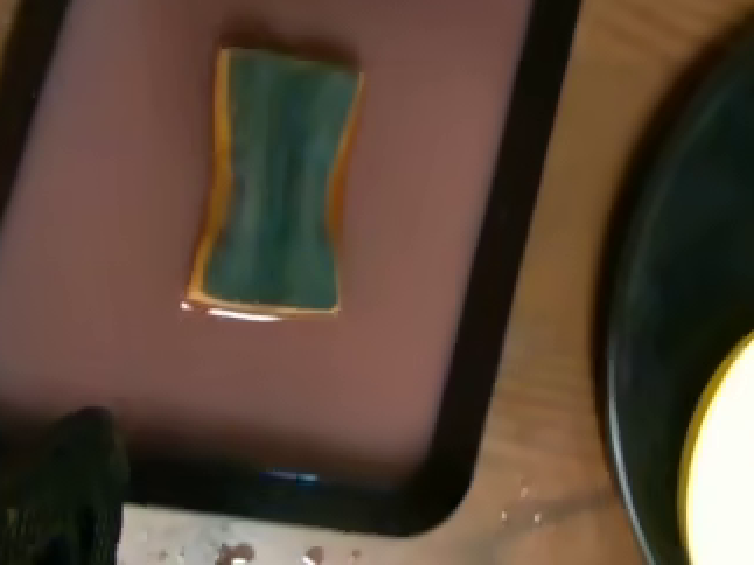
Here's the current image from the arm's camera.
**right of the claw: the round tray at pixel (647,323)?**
yes

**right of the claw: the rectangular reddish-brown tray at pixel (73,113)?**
no

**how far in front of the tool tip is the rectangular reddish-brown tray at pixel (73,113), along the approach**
0.18 meters

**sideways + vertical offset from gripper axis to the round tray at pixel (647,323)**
right: 0.09 meters, down: 0.14 meters

